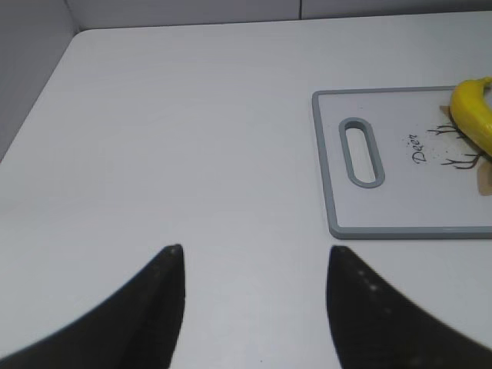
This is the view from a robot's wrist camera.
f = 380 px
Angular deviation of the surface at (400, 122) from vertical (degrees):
90
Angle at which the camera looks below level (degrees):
52
